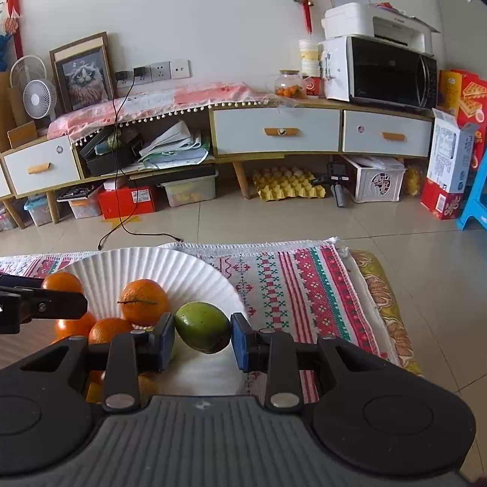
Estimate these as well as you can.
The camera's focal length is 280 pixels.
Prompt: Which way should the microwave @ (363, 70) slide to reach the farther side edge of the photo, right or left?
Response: left

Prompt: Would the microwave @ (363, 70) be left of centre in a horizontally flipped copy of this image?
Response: yes

